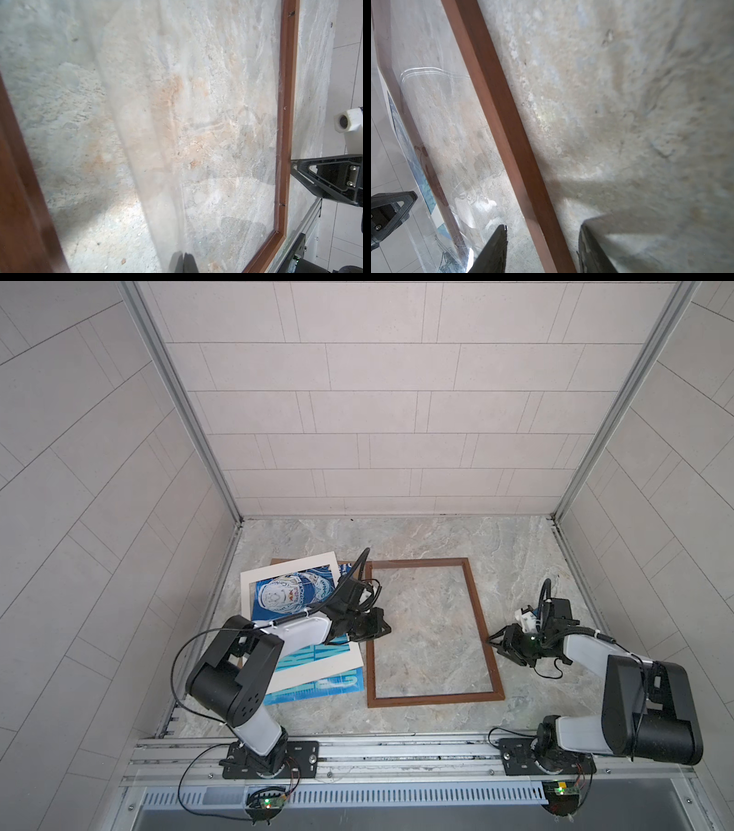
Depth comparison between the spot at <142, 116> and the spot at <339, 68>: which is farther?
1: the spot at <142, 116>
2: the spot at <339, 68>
2
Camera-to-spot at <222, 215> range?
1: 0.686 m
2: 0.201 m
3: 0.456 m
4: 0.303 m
2
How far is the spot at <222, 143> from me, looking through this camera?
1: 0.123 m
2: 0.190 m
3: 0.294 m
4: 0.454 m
2
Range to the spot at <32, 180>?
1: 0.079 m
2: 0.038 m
1
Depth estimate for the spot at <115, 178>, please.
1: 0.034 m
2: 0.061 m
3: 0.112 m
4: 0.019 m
3
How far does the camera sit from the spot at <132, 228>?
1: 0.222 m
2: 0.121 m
2
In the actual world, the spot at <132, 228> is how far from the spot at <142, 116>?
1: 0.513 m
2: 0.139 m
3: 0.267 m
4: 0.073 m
4
